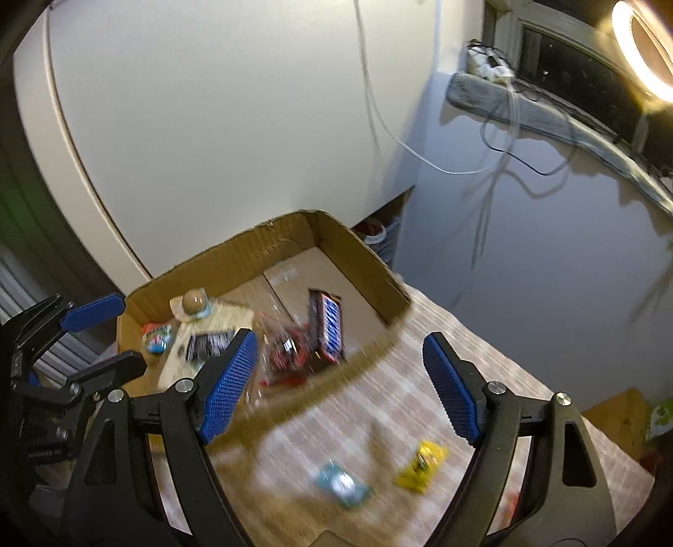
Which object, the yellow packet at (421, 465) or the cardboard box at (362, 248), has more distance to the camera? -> The cardboard box sits farther back.
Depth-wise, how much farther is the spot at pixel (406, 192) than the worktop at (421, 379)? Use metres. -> That's about 0.461 meters.
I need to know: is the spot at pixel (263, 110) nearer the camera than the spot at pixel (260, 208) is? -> yes
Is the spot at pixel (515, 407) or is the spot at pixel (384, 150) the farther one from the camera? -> Probably the spot at pixel (384, 150).
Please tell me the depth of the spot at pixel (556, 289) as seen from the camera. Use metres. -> That's 0.464 meters.
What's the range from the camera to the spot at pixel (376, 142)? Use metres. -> The camera is 0.442 meters from the spot at pixel (376, 142).
